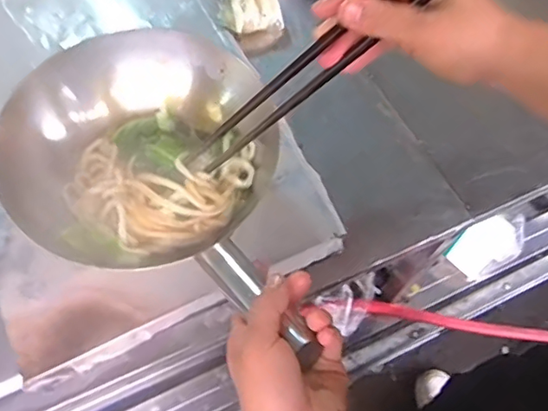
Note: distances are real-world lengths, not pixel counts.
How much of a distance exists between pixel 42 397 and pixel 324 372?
24.6cm

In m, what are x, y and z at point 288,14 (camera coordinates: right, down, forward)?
(0.018, -0.244, 0.690)

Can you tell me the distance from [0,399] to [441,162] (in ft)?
1.579

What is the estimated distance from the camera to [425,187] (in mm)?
587

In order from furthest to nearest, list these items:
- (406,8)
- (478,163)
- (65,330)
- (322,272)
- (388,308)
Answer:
(388,308)
(478,163)
(322,272)
(65,330)
(406,8)

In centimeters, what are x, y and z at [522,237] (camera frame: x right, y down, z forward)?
(35.8, 4.6, 80.5)

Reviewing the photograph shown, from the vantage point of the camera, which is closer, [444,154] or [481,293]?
[444,154]

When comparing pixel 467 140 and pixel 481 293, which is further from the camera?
pixel 481 293

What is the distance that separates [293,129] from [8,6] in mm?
372

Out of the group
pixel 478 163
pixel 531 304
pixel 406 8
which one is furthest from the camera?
pixel 531 304

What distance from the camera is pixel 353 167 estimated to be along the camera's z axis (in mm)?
595

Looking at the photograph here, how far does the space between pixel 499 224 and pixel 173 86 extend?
546 mm

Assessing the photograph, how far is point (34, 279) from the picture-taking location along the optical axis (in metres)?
0.479

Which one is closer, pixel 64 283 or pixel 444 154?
pixel 64 283

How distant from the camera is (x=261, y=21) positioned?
0.644m

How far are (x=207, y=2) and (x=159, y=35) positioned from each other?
173 mm

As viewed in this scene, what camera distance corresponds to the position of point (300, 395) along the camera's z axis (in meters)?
0.333

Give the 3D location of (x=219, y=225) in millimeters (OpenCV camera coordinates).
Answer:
(-47, 17, 461)

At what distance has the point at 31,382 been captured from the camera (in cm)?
44.7

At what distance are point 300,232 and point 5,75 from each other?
1.229 feet

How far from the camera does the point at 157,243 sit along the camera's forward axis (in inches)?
17.97

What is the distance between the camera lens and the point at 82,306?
0.477 metres

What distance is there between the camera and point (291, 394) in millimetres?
332
